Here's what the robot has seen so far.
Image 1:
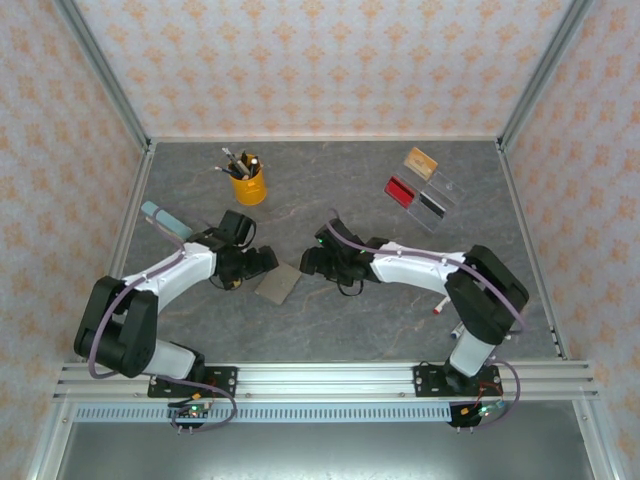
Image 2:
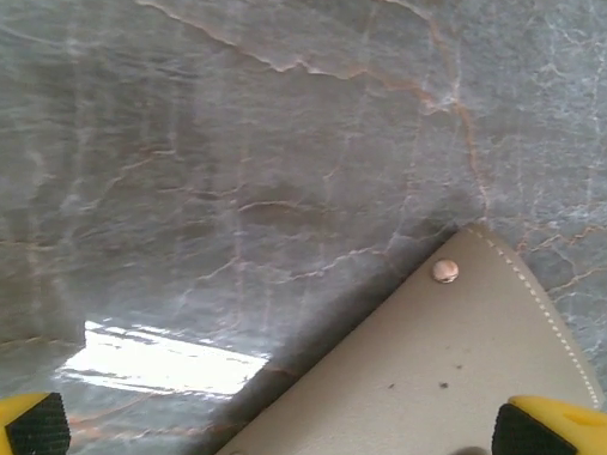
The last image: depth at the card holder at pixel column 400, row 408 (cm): 12.1
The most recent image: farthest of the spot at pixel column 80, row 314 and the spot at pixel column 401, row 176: spot at pixel column 401, row 176
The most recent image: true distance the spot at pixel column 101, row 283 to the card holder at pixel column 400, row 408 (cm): 8.1
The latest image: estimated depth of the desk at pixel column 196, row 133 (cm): 10.4
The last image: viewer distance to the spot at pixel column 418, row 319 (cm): 12.3
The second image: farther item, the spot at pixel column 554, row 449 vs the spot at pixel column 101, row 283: spot at pixel column 101, row 283
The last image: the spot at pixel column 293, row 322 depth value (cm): 12.5
